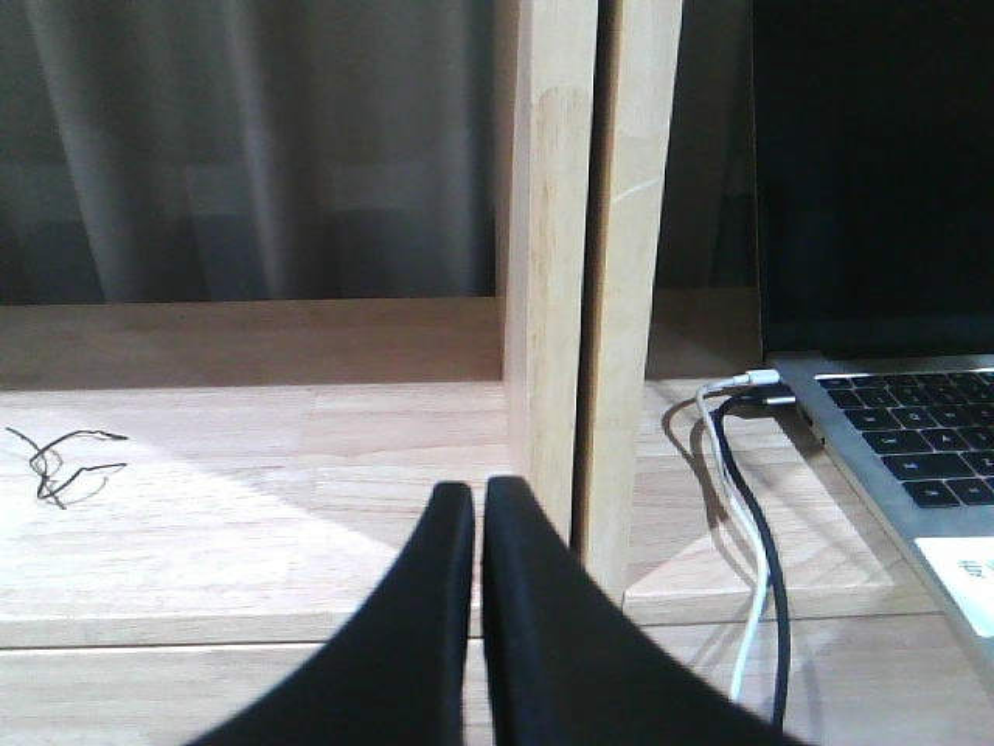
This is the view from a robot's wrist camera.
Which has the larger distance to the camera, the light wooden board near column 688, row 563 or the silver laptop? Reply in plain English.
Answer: That would be the silver laptop.
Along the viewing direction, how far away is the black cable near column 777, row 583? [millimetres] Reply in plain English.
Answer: It's 314 millimeters away.
